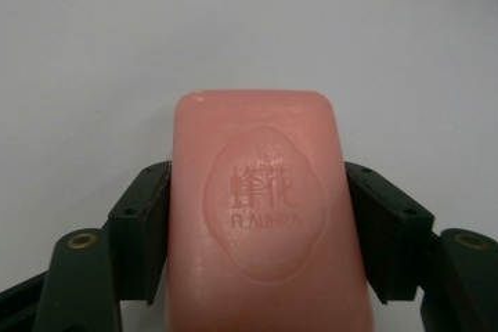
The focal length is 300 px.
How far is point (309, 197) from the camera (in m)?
0.08
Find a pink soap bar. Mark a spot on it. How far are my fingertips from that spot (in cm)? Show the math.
Where the fingertips would meet: pixel (248, 186), depth ≈ 11.4 cm
Pink soap bar: pixel (266, 274), depth ≈ 7.1 cm
Forward = object depth − fingertip depth = 7.1 − 11.4 = -4.3 cm
Right of the fingertips ≈ 0.1 cm
Down from the fingertips ≈ 1.8 cm
Distance = √(forward² + right² + down²) = √((-4.3)² + 0.1² + 1.8²) = 4.7 cm
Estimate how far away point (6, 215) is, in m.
0.11
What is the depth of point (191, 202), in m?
0.08
